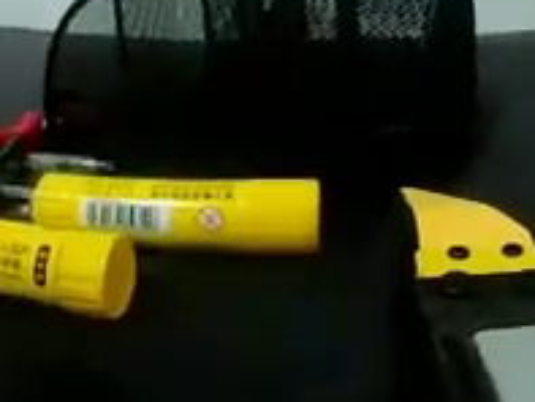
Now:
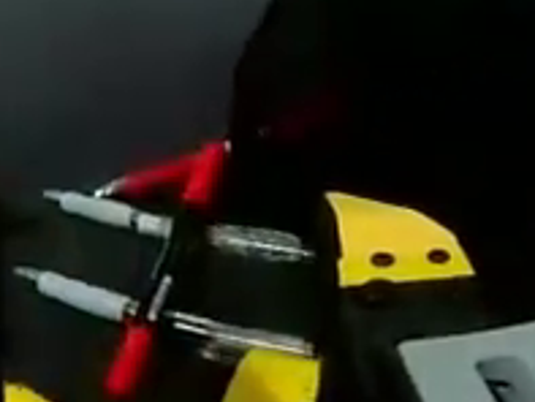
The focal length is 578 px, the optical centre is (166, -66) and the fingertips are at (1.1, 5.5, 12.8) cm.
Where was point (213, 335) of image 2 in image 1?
[31, 194]
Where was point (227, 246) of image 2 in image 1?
[42, 161]
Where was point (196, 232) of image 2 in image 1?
[20, 156]
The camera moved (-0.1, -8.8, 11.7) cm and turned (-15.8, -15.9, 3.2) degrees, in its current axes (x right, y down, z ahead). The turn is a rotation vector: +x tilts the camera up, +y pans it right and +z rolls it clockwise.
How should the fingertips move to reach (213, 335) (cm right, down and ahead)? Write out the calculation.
Match in image 1: (31, 194)
Lens distortion: too large to triangulate
Depth ≈ 16.4 cm
Right of the camera ≈ 1.6 cm
Down from the camera ≈ 13.8 cm
Offset = (right, down, depth) - fingertips = (1.6, 13.8, 16.4) - (1.1, 5.5, 12.8) = (0.5, 8.3, 3.6) cm
Between the fingers? no
